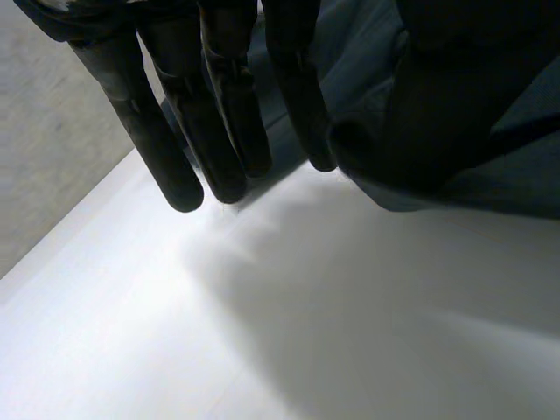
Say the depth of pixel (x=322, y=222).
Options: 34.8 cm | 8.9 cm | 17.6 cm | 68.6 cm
17.6 cm
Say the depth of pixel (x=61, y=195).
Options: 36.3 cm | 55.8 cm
55.8 cm
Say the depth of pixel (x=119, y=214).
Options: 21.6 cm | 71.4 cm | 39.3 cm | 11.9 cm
39.3 cm
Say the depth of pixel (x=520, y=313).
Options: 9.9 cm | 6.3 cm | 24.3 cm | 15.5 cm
9.9 cm
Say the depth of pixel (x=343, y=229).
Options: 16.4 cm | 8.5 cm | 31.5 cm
16.4 cm
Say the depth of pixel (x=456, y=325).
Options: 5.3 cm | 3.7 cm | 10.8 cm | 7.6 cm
10.8 cm
